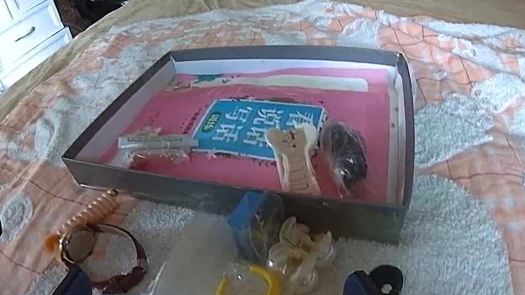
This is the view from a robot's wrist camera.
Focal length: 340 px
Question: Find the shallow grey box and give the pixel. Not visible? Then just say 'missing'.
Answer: (220,195)

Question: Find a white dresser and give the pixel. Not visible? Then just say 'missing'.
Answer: (11,15)

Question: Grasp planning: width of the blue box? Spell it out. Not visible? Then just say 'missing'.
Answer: three centimetres

